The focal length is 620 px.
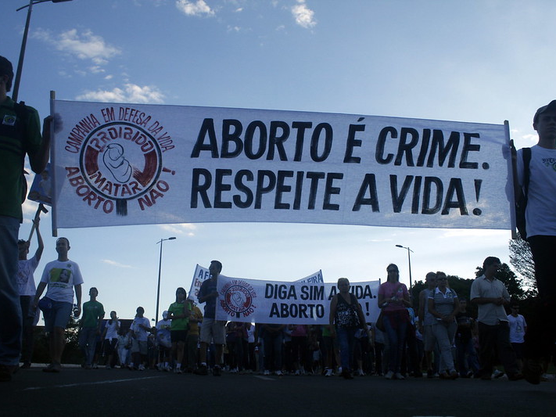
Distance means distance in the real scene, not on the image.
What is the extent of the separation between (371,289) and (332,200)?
34.5 feet

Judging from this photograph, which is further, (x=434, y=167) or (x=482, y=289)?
(x=482, y=289)

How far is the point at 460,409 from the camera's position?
3.49 meters

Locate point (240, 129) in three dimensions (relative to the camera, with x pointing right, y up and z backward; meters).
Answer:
(-0.42, 0.88, -6.82)

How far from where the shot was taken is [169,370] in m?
17.2

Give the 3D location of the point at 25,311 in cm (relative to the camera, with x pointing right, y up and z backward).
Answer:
(-436, -178, -1055)

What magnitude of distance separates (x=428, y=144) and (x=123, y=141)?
3.39 m

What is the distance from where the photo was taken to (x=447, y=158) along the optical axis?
276 inches

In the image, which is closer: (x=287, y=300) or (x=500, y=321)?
(x=500, y=321)

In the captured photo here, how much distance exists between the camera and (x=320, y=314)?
15.7 meters

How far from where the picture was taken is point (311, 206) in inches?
264

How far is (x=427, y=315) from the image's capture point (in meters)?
11.5

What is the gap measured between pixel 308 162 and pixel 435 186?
1.44m

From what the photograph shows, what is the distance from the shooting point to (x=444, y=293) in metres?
11.2

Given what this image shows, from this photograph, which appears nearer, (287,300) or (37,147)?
(37,147)

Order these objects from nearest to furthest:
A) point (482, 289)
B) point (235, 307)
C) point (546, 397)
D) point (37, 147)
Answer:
point (546, 397), point (37, 147), point (482, 289), point (235, 307)

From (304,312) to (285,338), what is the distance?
2239 mm

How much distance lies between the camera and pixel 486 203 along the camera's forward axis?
6853mm

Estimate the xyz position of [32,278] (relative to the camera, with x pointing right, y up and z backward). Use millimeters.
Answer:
(-4094, -1160, -10200)

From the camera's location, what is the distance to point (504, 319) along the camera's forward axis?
988 cm

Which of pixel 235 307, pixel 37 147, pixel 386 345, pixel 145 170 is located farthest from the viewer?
pixel 235 307

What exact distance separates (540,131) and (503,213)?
1.59 m

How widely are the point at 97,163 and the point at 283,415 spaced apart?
4058mm
